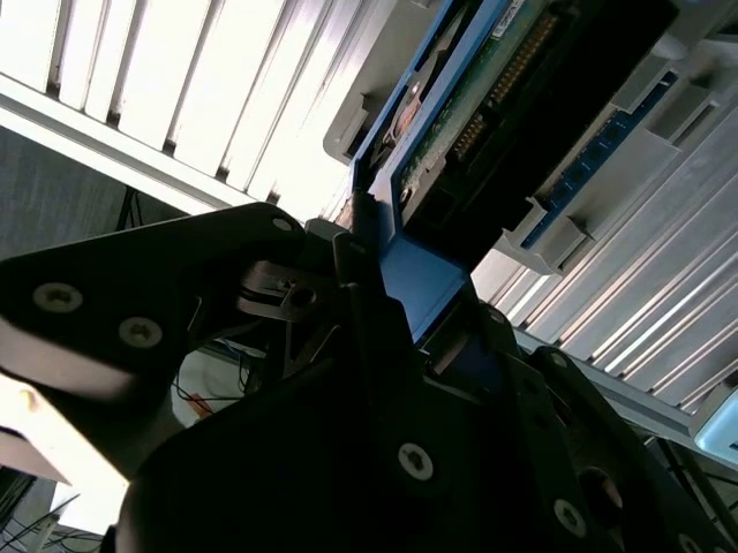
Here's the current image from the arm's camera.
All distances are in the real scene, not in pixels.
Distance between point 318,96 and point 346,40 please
Around 3.8 cm, point to point.
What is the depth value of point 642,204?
33.2 cm, roughly.
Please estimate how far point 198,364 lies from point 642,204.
~120.1 cm
